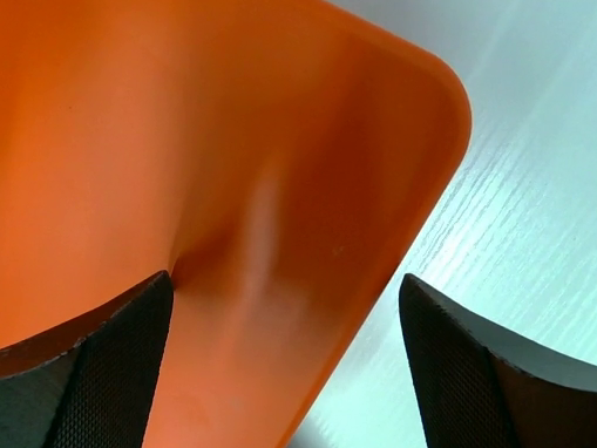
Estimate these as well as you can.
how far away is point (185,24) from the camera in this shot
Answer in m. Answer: 0.121
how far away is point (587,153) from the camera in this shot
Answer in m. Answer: 0.177
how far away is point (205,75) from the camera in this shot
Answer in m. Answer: 0.124
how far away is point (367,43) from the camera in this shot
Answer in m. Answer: 0.116
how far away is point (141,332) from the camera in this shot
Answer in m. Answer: 0.116
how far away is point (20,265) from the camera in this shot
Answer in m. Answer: 0.155
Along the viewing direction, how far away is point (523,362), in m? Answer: 0.079
